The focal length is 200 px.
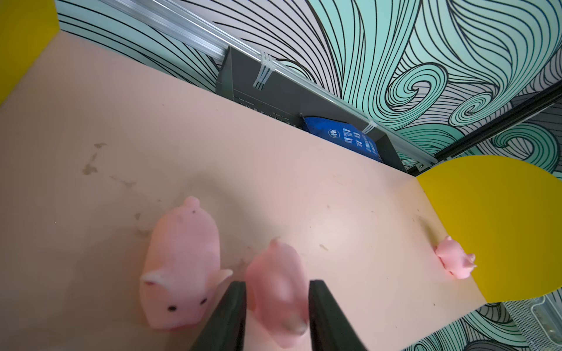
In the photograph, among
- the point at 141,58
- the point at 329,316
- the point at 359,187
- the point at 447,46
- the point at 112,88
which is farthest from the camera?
the point at 447,46

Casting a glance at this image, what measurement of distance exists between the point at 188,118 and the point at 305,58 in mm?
270

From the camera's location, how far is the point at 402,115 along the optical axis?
48.3 cm

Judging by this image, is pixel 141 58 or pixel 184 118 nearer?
pixel 184 118

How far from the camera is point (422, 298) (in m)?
0.20

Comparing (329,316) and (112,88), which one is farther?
(112,88)

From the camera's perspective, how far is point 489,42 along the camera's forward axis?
0.36m

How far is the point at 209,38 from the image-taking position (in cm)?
27.3

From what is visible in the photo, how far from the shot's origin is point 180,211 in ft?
0.29

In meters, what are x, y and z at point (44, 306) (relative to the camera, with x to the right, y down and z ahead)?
(-0.084, 0.043, 0.071)

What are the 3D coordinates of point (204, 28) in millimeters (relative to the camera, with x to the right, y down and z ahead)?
(-99, -193, 269)

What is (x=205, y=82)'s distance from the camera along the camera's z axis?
342 mm

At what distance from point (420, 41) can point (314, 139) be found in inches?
11.52

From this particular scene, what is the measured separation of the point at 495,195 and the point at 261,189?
356mm

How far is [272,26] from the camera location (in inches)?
11.64

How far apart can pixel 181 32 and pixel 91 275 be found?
300mm

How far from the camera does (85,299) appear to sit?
0.253 feet

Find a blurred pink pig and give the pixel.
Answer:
[276,304]
